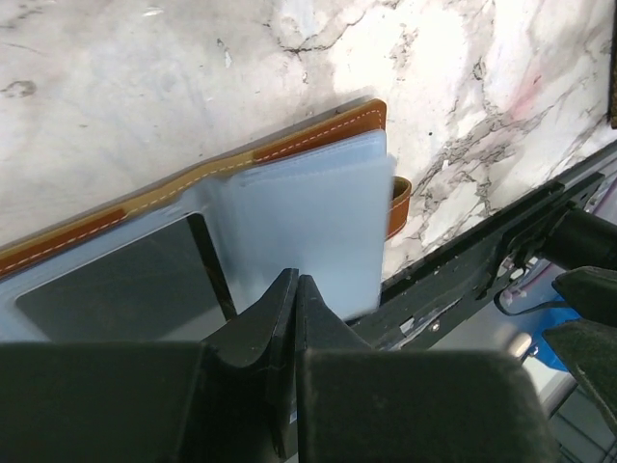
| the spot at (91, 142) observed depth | 98 millimetres |
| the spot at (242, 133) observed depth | 124 millimetres |
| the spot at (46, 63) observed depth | 84 millimetres |
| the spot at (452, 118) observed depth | 194 millimetres |
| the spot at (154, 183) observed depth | 115 millimetres |
